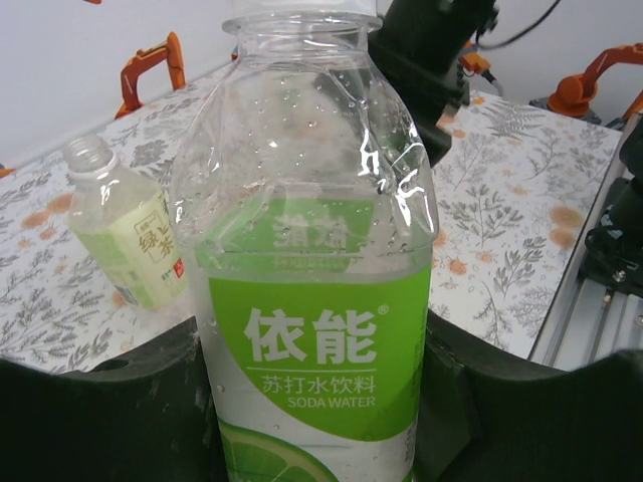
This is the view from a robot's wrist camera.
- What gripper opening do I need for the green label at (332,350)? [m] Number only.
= 0.039
